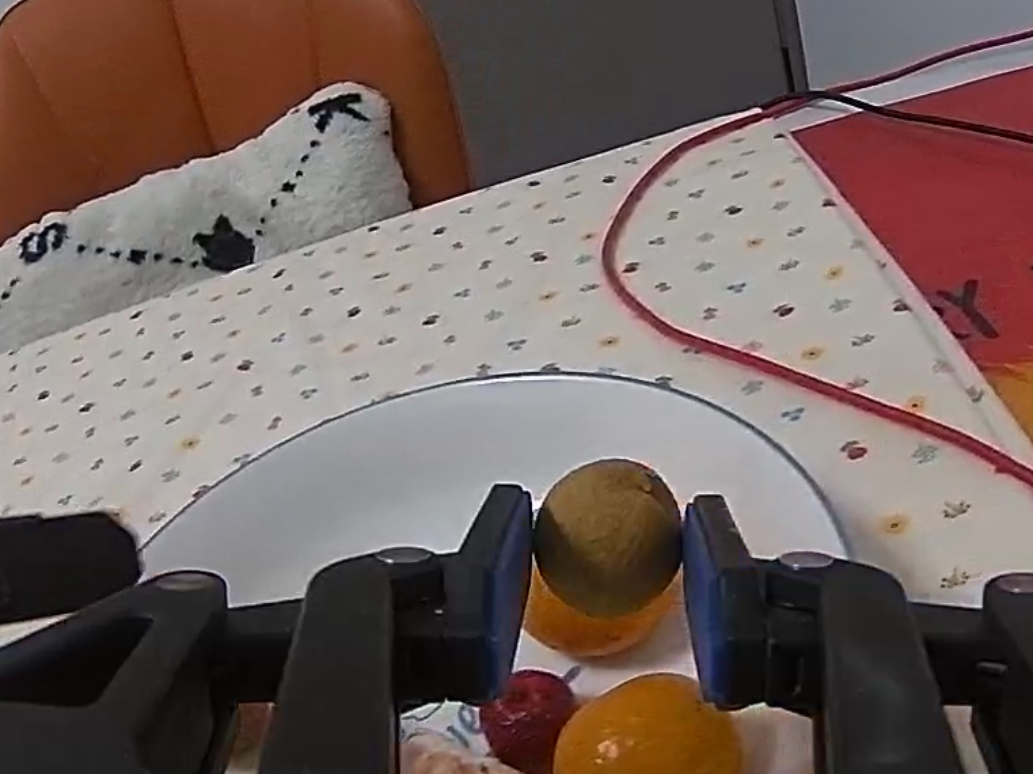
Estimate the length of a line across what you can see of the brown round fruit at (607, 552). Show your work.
Physical span ≈ 2.2 cm
Endpoints: (607, 461), (607, 618)
Span in the image = 618 − 461 = 157 px
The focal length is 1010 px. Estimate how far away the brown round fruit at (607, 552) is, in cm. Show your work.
Distance = focal length × physical span ÷ span in the image = 1010 × 2.2 ÷ 157 = 14.2 cm
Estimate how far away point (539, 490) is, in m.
0.29
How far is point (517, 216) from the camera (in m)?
0.49
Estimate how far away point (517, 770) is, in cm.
20.7
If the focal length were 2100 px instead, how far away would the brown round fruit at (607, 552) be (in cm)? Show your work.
Distance = focal length × physical span ÷ span in the image = 2100 × 2.2 ÷ 157 = 29.4 cm
